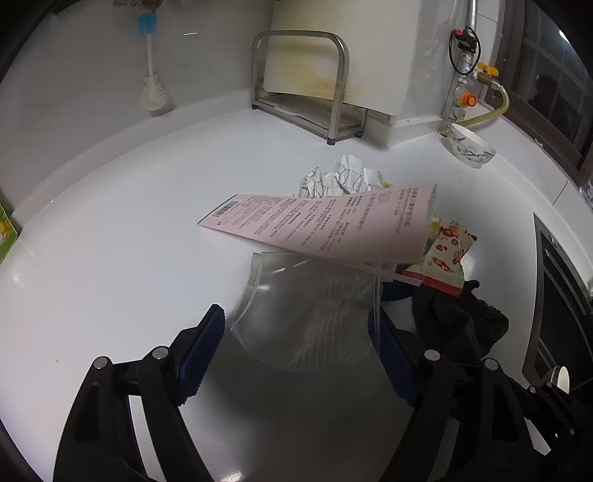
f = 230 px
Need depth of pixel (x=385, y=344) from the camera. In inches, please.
3.3 inches
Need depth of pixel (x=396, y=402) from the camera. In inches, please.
4.5 inches
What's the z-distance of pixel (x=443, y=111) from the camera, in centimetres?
40.8 centimetres
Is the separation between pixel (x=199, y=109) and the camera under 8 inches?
No
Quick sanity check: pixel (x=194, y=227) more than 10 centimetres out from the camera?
Yes
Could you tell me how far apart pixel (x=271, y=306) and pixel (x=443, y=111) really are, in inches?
23.9 inches
